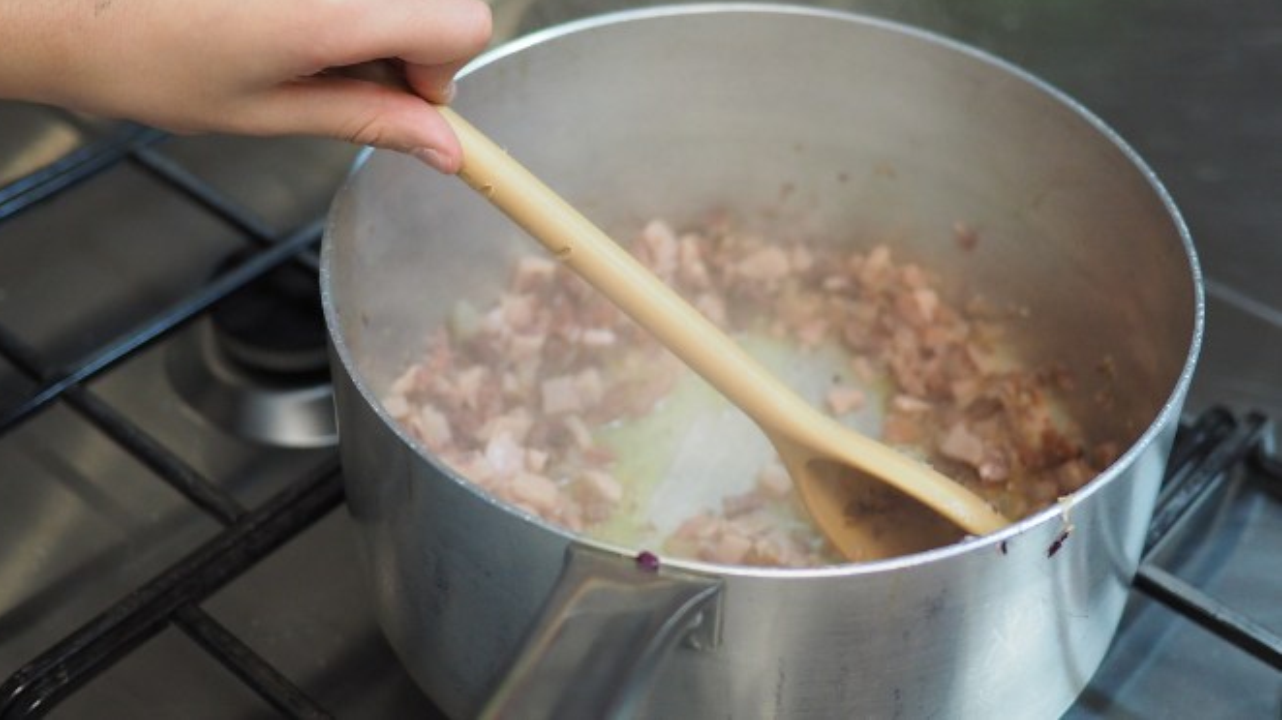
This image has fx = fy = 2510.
Measure longest side of the pot rim. Give it in centimeters. Answer: 24.0
Distance of the pot rim from the lens? Give it in centimeters. Answer: 63.9
